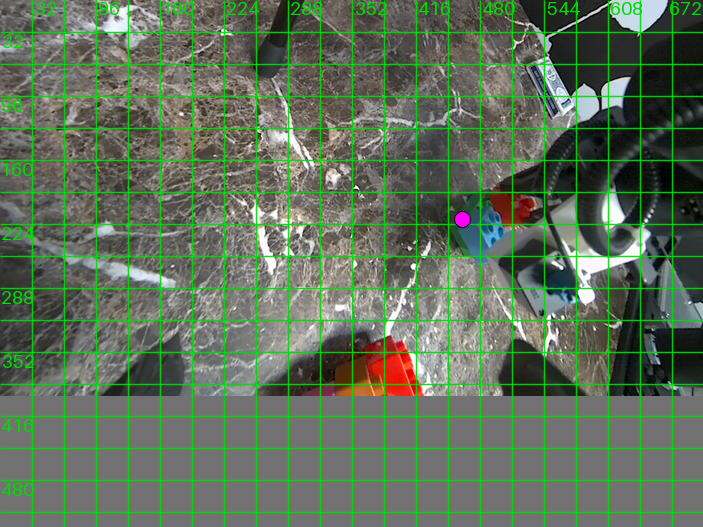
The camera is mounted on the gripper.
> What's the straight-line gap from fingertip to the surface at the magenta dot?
253 mm
